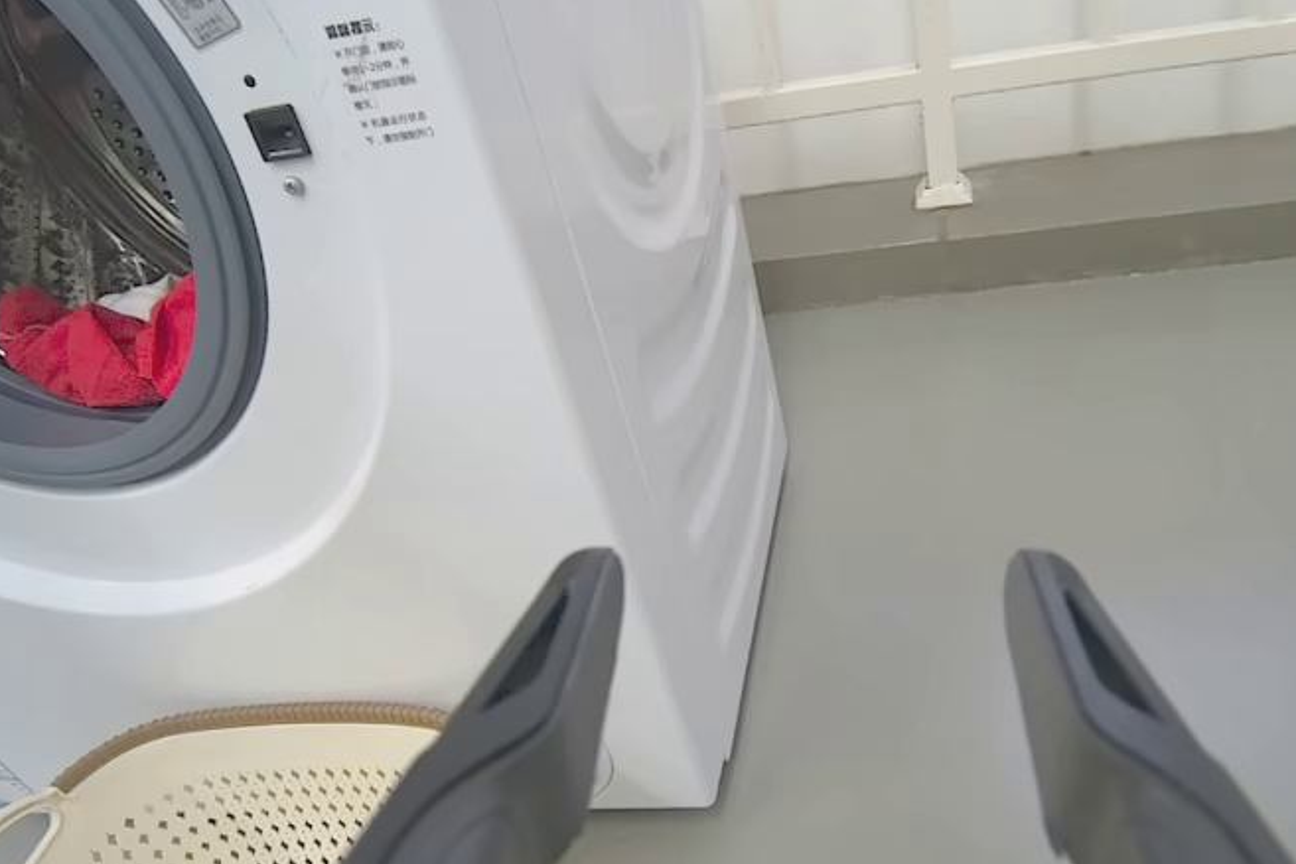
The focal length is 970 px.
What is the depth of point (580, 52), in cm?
49.0
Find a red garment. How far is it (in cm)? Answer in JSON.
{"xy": [95, 356], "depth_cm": 56.8}
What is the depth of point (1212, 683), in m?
0.677
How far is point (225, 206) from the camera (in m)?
0.430
